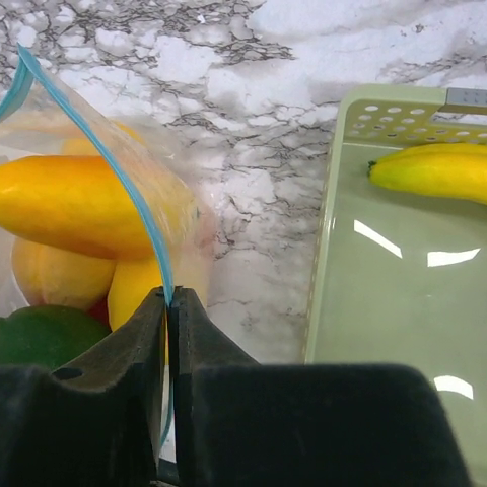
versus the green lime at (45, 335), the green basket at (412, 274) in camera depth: farther
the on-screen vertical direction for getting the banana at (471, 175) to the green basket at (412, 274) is down
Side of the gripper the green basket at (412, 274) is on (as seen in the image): right
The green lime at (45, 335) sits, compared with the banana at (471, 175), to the left in the photo.
